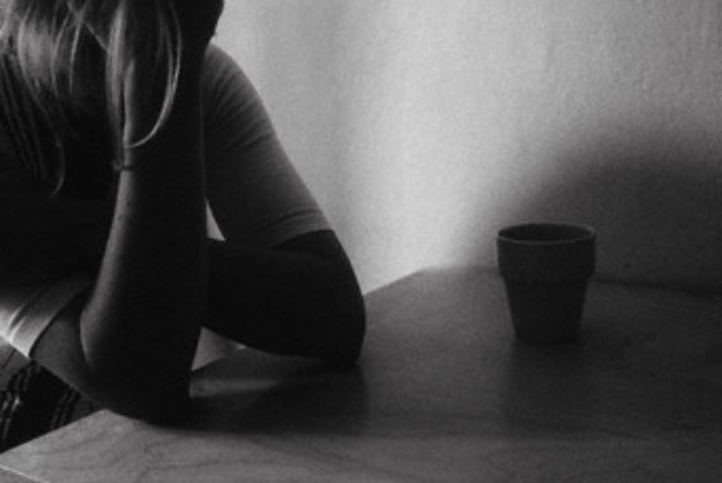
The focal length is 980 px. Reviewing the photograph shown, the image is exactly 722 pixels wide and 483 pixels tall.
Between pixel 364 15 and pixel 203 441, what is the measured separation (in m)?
0.68

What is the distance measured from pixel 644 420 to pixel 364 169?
0.63 metres

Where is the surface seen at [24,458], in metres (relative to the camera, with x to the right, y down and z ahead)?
(-0.22, 0.14, 0.64)

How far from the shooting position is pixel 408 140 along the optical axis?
1.21 meters

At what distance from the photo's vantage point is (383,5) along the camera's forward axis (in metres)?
1.18

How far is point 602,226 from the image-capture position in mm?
1094

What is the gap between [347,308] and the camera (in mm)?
833

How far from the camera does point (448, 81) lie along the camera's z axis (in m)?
1.16

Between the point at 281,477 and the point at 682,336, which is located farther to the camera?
the point at 682,336

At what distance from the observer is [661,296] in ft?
3.34

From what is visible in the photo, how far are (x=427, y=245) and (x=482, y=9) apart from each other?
0.98 feet

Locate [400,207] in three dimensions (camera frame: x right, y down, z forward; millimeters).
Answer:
(49, -43, 1238)

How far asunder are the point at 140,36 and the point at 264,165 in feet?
1.04

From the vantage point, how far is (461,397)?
29.2 inches

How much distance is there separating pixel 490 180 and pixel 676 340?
1.17ft

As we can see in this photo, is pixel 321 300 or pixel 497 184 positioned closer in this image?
pixel 321 300

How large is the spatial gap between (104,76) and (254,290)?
232 mm

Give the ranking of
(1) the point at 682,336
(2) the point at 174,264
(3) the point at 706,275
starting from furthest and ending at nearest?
1. (3) the point at 706,275
2. (1) the point at 682,336
3. (2) the point at 174,264

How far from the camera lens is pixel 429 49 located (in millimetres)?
1162

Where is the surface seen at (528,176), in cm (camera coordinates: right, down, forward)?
(19, -8, 113)

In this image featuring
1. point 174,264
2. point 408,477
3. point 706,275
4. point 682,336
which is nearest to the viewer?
point 408,477

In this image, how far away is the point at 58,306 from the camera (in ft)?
2.49

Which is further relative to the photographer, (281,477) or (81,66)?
(81,66)
